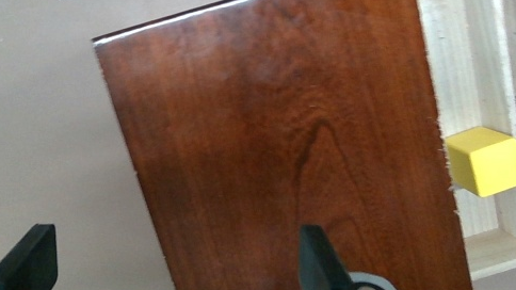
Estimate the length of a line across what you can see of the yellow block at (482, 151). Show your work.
Physical size ≈ 6.9 cm
Edges: (476, 127), (493, 194)
Size in the image = √((493 − 476)² + (194 − 127)²) = 69 px
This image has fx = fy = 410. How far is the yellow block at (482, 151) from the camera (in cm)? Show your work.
Distance from the camera = focal length × physical size / size in the image = 410 × 6.9 / 69 = 41.0 cm
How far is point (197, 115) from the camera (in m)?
0.334
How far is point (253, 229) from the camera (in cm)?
35.2
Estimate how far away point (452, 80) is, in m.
0.429
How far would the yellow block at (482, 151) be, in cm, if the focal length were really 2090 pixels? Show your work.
Distance from the camera = focal length × physical size / size in the image = 2090 × 6.9 / 69 = 209.0 cm
